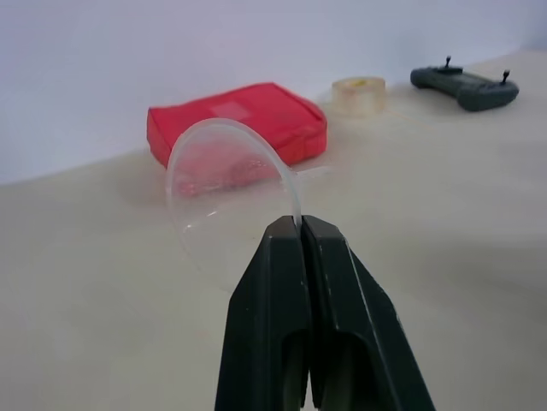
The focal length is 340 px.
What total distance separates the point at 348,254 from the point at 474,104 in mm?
601

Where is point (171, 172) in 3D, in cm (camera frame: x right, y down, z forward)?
(-4.5, -1.5, 15.0)

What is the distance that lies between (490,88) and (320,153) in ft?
1.01

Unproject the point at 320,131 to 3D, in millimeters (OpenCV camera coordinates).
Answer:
(68, -103, 472)

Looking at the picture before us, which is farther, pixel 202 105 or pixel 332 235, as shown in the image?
pixel 202 105

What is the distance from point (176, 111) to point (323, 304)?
50.8cm

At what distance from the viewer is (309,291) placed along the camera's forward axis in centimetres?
6.9

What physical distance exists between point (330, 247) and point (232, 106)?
476mm

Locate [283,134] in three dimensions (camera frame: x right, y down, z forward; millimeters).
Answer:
(15, -94, 444)

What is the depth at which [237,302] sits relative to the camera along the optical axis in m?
0.07

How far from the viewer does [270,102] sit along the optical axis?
1.685 ft

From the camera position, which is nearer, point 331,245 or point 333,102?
point 331,245

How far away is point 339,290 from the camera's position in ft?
0.21

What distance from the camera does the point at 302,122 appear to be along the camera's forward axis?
46.1 cm

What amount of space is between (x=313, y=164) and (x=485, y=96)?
0.32 m

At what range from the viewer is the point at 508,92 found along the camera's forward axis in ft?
1.79

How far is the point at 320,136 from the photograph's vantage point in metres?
0.47

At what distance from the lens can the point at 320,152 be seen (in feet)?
1.62

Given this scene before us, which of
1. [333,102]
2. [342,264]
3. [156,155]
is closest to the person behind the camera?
[342,264]

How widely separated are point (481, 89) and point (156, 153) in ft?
1.71

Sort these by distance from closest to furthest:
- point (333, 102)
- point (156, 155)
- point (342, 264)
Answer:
point (342, 264)
point (156, 155)
point (333, 102)

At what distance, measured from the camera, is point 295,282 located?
65mm

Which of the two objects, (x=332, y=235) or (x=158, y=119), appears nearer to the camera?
(x=332, y=235)
